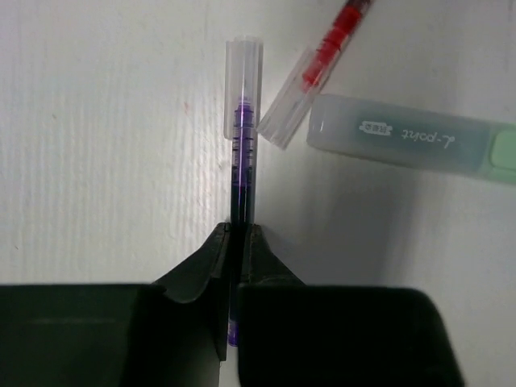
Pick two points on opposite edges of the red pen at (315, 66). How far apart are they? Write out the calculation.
Actual span ≈ 1.4 cm
Edge pixels: (300, 58), (328, 74)
Apparent span = √((328 - 300)² + (74 - 58)²) = 32 px
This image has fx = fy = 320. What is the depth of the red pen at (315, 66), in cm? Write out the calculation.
Depth = focal length · actual span / apparent span = 320 · 1.4 / 32 = 14.0 cm
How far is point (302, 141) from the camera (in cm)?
14.4
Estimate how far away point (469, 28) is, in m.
0.134
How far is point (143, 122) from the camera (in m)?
0.150
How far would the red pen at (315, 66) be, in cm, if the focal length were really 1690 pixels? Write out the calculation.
Depth = focal length · actual span / apparent span = 1690 · 1.4 / 32 = 73.9 cm
